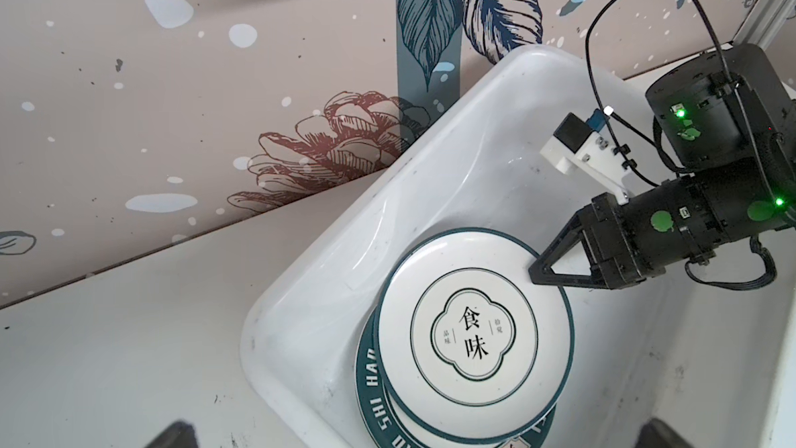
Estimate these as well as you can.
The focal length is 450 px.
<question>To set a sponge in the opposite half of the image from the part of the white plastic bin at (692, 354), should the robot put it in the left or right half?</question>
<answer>left</answer>
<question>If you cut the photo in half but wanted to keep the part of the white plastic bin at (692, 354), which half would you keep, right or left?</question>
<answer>right</answer>
